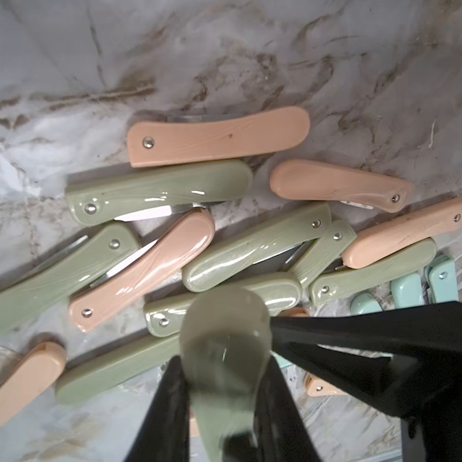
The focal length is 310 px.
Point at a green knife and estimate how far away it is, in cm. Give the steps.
Location: (11, 306)
Opposite edges: (40, 264), (62, 299)
Size in the image = √((62 - 40)² + (299 - 264)²) = 41 px
Real size ≈ 2.1 cm
Depth = focal length · real size / size in the image = 310 · 2.1 / 41 = 15.9 cm
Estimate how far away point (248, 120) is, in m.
0.16
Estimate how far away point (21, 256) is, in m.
0.17
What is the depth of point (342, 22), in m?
0.17
